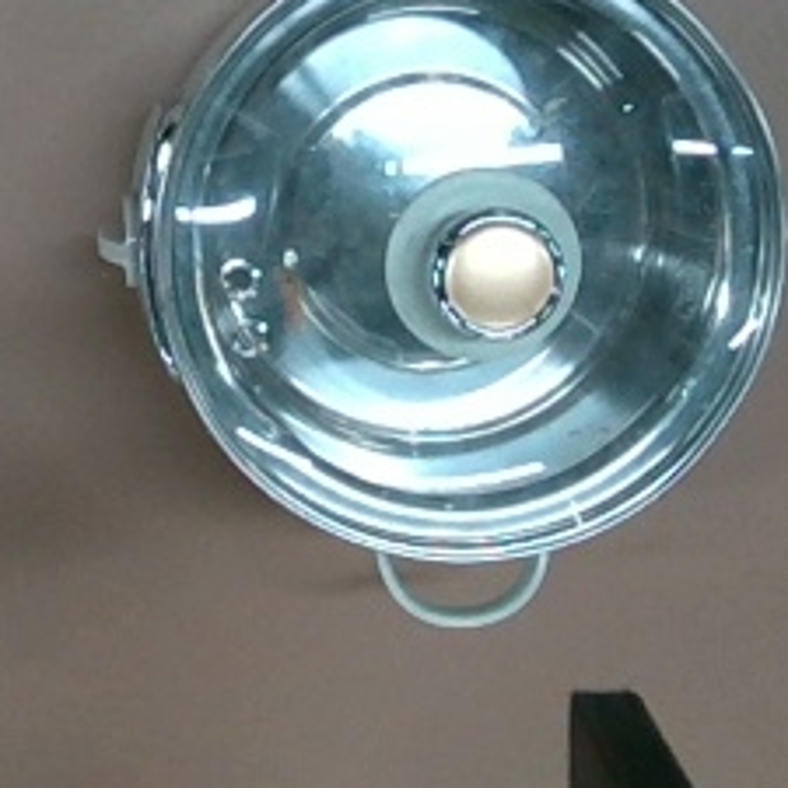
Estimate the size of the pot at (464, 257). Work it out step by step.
Actual size ≈ 24.5 cm
Edge pixels: (243, 471), (692, 14)
Size in the image = √((692 - 243)² + (471 - 14)²) = 641 px
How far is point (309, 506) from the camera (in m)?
0.53
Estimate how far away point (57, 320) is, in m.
0.64
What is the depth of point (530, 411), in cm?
59.0
